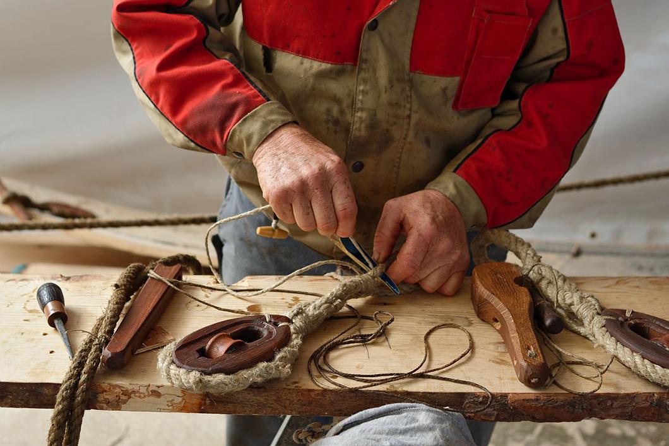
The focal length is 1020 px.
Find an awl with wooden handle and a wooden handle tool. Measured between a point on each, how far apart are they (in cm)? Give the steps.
Awl with wooden handle: pixel (55, 311), depth ≈ 106.4 cm
Wooden handle tool: pixel (510, 318), depth ≈ 105.9 cm
Gap in the image plane ≈ 47.4 cm
Depth gap = 106.4 − 105.9 = 0.5 cm
Distance = √(gap in the image plane² + depth gap²) = √(47.4² + 0.5²) = 47.4 cm
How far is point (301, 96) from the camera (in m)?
1.226
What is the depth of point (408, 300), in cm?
115.4
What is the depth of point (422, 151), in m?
1.265
